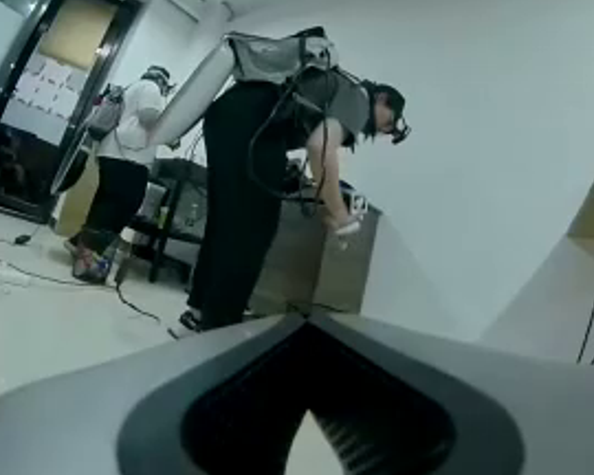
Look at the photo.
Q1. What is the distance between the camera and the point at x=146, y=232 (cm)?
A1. 215.6

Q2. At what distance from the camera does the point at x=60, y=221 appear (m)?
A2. 2.413

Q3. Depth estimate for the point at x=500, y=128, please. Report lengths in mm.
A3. 1417

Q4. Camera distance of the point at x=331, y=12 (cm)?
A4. 221.0

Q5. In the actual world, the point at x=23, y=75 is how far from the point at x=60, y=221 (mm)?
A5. 1384

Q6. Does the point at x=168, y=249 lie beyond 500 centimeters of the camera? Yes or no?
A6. No

